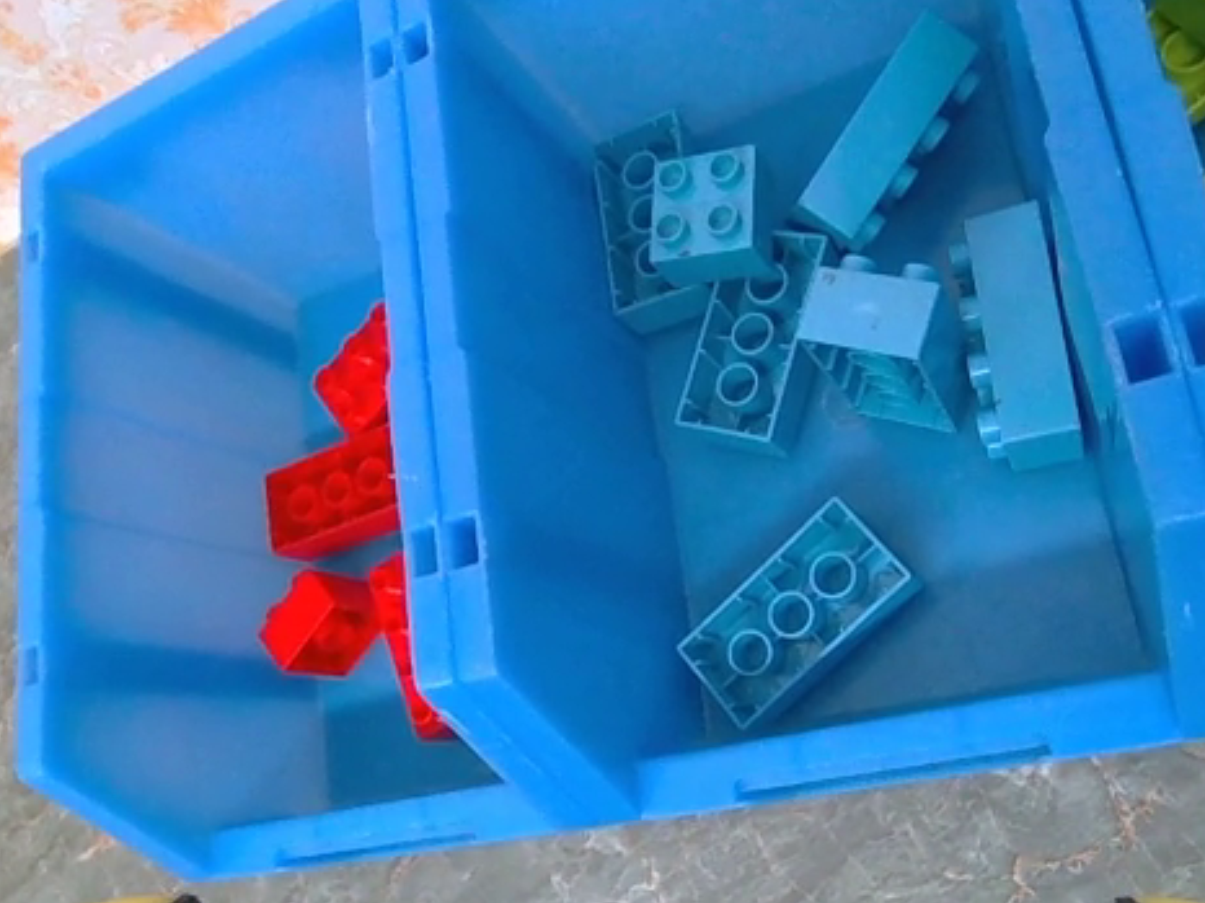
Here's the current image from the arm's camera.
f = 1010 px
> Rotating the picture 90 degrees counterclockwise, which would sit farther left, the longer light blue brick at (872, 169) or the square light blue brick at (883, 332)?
The longer light blue brick.
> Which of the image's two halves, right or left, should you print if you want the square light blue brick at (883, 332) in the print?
Right.
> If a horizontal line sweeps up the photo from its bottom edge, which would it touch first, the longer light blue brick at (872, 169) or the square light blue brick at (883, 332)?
The square light blue brick.
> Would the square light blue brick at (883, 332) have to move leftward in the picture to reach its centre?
Yes.
